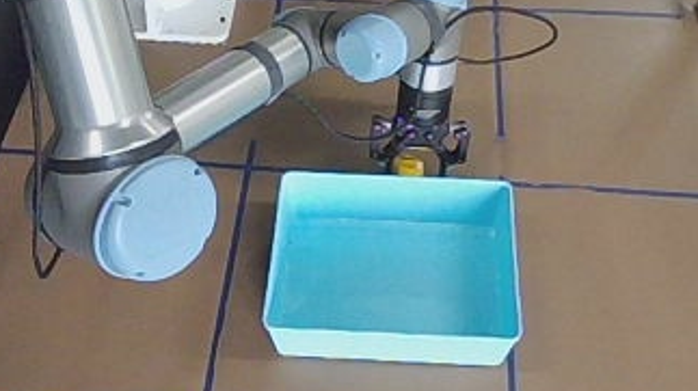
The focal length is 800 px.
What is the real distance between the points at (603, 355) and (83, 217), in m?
0.713
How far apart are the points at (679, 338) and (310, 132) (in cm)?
62.9
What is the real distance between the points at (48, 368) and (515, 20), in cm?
97.1
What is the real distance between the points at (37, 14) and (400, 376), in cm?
64.9
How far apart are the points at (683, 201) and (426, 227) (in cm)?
39.9
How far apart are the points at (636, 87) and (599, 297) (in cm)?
42.2
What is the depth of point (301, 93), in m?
1.334
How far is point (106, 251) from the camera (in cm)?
69.1
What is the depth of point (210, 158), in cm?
126.3
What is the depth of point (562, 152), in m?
1.276
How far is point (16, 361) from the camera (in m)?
1.069
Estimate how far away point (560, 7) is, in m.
1.469
